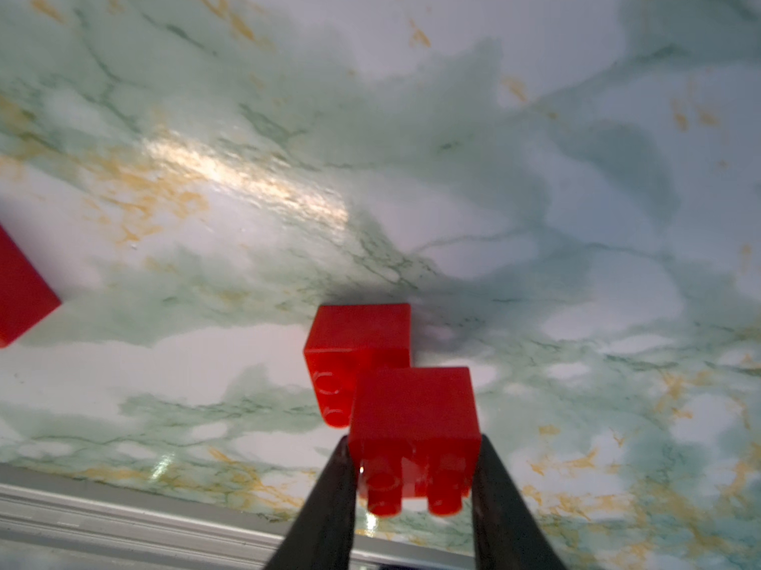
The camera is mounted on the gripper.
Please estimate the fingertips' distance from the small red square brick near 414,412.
0.019m.
